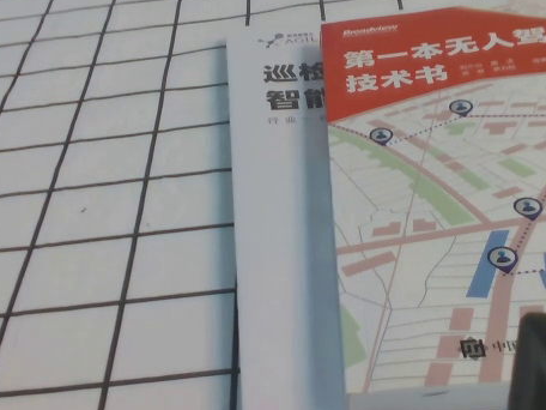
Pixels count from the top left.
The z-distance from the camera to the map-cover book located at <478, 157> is 0.324 m.
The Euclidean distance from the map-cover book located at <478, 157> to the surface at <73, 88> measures 0.270 m.
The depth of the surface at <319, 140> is 0.372 m.
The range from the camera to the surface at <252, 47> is 0.449 m.
